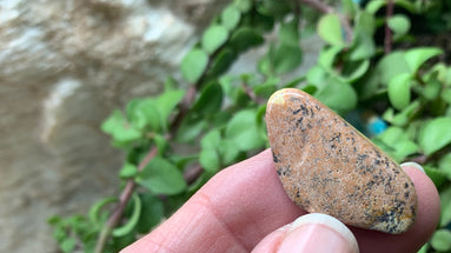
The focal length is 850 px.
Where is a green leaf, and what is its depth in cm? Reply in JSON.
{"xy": [161, 178], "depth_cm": 27.4}
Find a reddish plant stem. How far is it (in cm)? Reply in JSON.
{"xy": [140, 166], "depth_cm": 28.5}
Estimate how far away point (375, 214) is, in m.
0.221
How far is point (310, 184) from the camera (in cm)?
22.3
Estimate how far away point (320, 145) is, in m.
0.221
